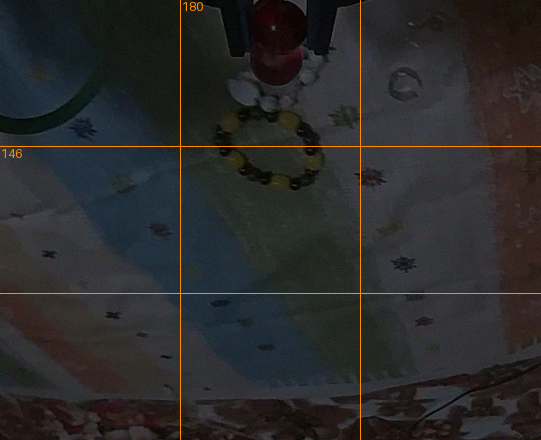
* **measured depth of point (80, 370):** 73.3 cm
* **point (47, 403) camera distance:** 90.4 cm
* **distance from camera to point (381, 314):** 51.8 cm
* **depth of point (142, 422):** 87.8 cm
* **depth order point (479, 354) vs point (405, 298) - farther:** point (479, 354)
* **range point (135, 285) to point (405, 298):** 28.0 cm
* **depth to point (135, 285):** 51.6 cm
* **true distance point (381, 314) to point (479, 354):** 17.0 cm
